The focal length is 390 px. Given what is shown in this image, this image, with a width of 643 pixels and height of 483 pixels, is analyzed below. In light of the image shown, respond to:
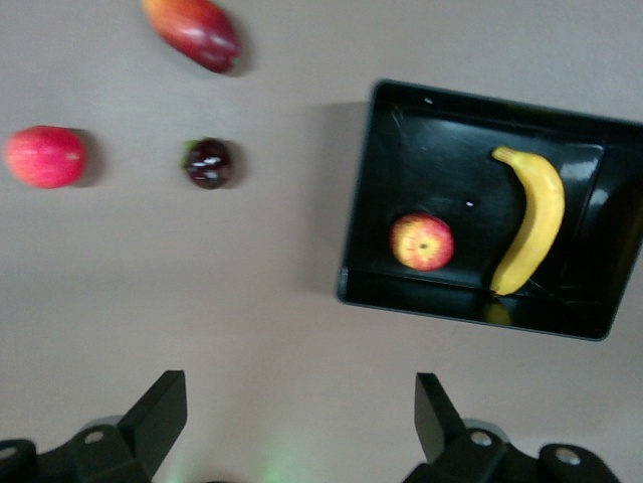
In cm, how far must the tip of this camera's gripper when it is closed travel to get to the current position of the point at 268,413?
49.1

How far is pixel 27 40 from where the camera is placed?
1.546ft

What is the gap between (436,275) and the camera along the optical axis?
53.9cm

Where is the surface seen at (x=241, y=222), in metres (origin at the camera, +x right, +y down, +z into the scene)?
(-0.112, -0.031, 0.526)

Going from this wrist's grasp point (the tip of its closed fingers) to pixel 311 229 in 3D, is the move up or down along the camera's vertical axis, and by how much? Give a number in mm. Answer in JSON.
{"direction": "up", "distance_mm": 84}

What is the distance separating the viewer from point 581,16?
1.475 ft

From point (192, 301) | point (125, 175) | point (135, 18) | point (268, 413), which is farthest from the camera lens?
point (268, 413)

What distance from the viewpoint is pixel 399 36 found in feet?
1.510

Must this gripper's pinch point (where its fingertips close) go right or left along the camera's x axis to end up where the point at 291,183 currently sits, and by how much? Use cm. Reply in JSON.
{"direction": "left", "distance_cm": 3.3}

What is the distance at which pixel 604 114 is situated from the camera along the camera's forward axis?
0.478m

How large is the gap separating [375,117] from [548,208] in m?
0.239

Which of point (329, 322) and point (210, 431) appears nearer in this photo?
point (329, 322)

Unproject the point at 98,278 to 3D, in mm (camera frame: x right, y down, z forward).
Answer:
(-323, 46, 553)

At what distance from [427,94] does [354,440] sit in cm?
51.6

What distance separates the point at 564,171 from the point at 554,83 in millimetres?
110

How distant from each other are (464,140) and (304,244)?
0.245 metres

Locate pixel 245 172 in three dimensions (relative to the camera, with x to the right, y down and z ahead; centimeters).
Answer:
(-10.3, -9.5, 50.7)

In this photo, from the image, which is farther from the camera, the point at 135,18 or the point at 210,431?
the point at 210,431

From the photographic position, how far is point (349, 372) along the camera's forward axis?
1.914ft

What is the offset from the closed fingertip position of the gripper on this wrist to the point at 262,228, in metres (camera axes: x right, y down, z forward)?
(-0.073, -0.085, 0.363)

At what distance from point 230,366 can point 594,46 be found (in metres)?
0.636

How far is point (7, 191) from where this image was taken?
1.714 feet

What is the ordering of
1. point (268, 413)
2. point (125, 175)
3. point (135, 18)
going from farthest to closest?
1. point (268, 413)
2. point (125, 175)
3. point (135, 18)

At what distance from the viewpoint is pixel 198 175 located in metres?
0.457

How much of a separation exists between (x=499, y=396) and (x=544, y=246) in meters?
0.253

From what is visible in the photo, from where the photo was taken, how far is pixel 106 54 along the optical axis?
1.552ft
